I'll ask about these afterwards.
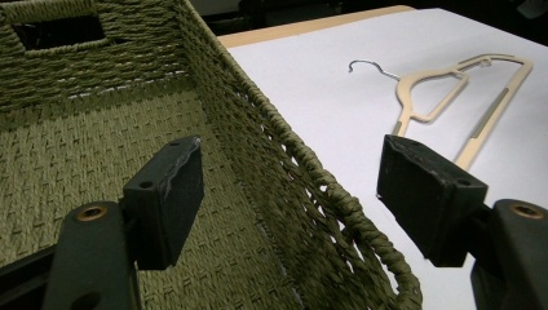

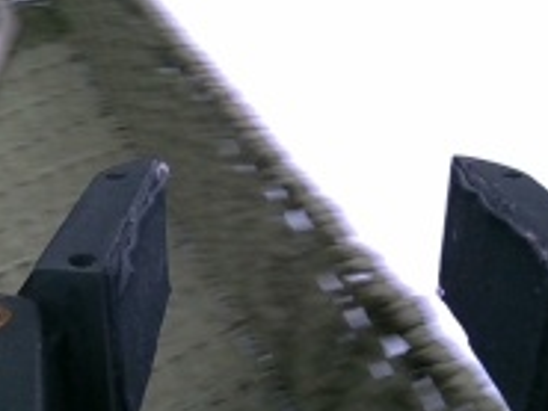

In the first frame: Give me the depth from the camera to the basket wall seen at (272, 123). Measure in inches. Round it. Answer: 6
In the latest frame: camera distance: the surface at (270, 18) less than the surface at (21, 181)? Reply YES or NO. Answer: NO
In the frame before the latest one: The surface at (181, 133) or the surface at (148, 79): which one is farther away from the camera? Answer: surface at (148, 79)
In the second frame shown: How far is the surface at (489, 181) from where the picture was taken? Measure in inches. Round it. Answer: 4
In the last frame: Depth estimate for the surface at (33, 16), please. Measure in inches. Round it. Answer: 15
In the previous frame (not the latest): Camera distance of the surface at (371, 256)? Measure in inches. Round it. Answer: 4
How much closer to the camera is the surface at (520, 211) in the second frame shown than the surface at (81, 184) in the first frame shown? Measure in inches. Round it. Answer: 7
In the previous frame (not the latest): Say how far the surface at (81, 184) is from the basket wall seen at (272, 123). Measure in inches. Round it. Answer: 8
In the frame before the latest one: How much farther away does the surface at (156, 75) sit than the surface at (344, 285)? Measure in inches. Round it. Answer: 10
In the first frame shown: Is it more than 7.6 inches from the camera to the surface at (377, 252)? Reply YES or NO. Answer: NO
